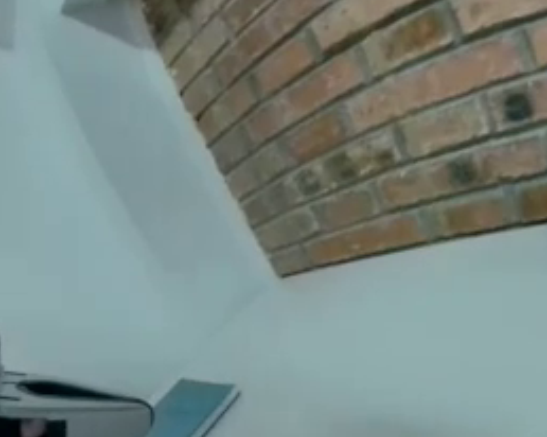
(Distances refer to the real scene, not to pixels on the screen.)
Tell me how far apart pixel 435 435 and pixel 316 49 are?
48.1cm

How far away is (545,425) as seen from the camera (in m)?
0.11

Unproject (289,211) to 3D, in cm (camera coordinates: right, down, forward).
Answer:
(2.8, -1.4, 59.3)

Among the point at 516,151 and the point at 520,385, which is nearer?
the point at 520,385

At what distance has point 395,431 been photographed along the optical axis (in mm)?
167

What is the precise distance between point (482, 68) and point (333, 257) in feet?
1.22

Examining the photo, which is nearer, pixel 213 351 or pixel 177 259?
pixel 213 351

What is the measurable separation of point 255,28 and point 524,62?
1.242ft

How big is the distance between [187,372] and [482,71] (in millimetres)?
567

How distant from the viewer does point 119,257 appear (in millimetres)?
534

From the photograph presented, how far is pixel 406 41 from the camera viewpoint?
37.3cm

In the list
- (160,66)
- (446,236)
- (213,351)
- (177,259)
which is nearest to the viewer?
(446,236)

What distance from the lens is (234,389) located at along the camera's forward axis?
31.7 cm

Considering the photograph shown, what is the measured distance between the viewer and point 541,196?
0.31 metres

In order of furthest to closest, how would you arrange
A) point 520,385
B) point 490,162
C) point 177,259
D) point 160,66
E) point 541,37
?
1. point 160,66
2. point 177,259
3. point 490,162
4. point 541,37
5. point 520,385

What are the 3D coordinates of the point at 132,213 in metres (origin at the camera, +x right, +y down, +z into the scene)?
(-0.240, -0.016, 0.567)

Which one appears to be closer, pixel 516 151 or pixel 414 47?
pixel 516 151

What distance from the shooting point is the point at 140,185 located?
58.7 cm

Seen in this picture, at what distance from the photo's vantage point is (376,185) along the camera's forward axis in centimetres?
46.6

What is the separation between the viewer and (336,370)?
10.67 inches

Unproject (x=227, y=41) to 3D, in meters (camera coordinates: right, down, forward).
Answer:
(-0.083, -0.292, 0.546)

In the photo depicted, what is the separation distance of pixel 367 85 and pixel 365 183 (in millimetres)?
137

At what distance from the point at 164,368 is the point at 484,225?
1.805ft
